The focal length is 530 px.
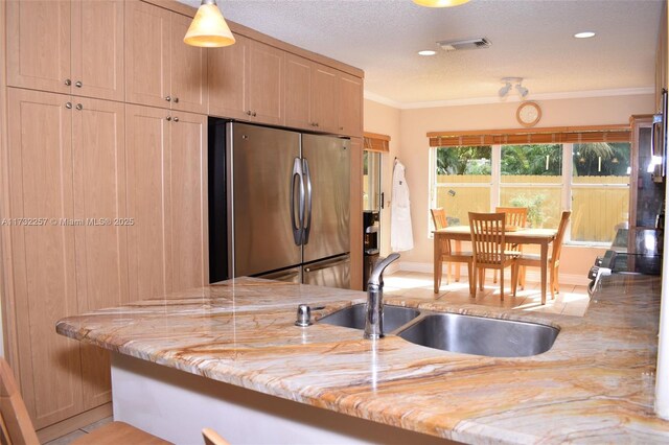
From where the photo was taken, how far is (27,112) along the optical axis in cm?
242

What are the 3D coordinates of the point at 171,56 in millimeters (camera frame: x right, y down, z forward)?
(-967, -986, 3129)

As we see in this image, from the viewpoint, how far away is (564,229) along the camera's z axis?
6148 mm

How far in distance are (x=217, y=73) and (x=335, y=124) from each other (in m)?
1.49

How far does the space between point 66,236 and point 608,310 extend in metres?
2.43

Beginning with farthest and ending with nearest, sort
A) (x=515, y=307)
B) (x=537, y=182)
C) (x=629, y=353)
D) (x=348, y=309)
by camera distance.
(x=537, y=182)
(x=515, y=307)
(x=348, y=309)
(x=629, y=353)

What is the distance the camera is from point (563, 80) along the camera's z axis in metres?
5.75

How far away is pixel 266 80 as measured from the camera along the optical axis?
151 inches

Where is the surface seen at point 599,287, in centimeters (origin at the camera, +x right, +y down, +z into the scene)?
(114, 28, 226)

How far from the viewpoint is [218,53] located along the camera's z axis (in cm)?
342

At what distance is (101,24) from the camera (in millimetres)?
2725

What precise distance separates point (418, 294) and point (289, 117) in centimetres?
283

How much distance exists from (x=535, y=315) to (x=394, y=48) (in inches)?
124

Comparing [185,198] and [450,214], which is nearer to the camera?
[185,198]

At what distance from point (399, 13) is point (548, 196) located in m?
4.28

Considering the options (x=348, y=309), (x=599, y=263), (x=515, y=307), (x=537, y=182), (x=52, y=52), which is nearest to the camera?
(x=348, y=309)

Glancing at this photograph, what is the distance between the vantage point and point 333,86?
15.3 feet

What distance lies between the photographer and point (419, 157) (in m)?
7.56

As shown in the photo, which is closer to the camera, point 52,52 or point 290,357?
point 290,357

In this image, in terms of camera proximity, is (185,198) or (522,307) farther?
(522,307)

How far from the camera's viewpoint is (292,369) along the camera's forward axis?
49.4 inches

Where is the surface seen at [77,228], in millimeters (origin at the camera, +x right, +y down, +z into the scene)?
(-1300, 29, 2664)

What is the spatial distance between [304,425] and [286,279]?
243 centimetres
